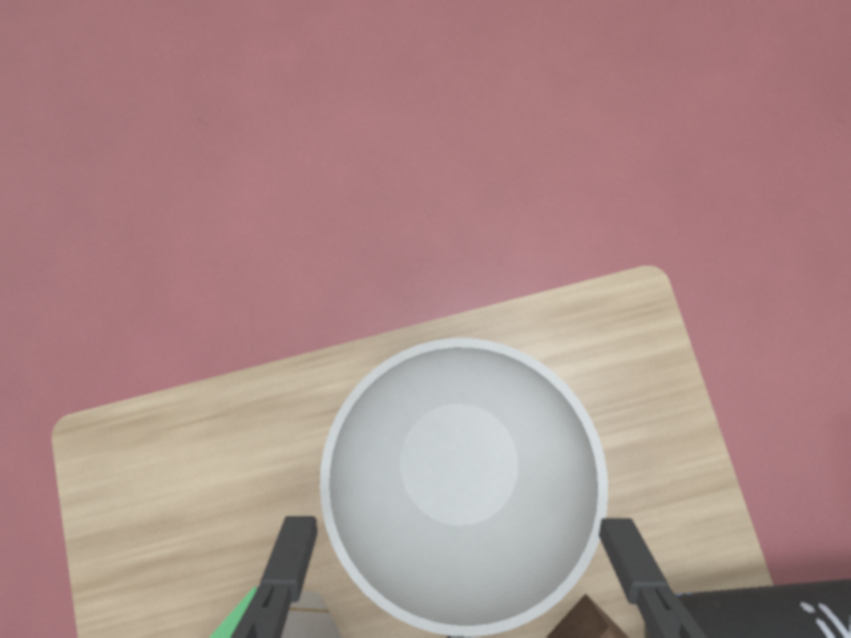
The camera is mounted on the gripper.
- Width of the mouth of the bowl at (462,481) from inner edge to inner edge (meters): 0.095
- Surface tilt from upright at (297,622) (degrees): 0
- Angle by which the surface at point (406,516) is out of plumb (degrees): 50
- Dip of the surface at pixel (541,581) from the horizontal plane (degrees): 77
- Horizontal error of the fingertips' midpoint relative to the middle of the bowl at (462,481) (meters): 0.007
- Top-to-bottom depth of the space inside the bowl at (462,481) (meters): 0.037
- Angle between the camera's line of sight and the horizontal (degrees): 82
